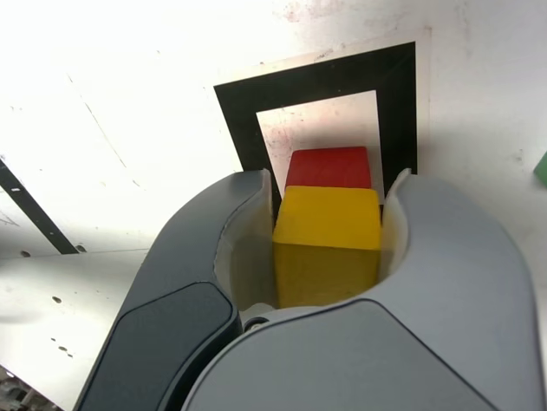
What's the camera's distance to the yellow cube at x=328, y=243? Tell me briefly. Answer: The z-distance from the camera to the yellow cube at x=328, y=243 is 0.122 metres.
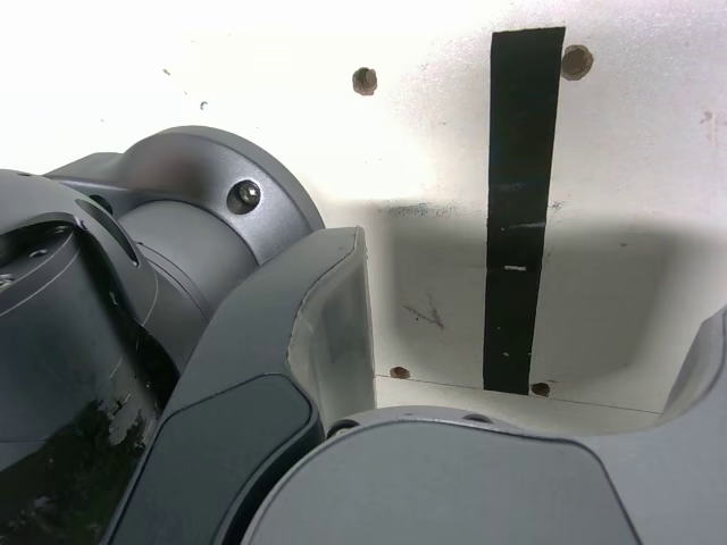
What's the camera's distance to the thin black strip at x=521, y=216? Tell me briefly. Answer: The z-distance from the camera to the thin black strip at x=521, y=216 is 0.157 metres.
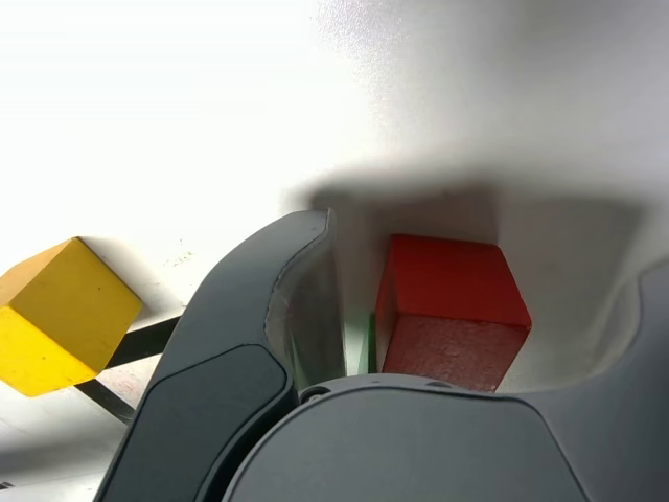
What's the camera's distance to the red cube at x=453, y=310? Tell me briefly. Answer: The z-distance from the camera to the red cube at x=453, y=310 is 0.121 metres.
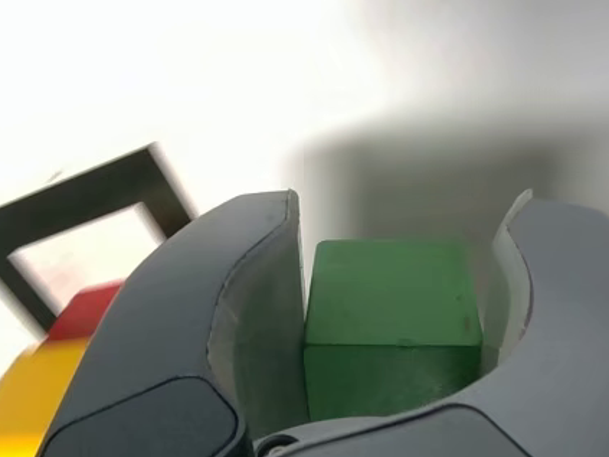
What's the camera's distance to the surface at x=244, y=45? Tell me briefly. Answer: The z-distance from the camera to the surface at x=244, y=45 is 0.167 metres.
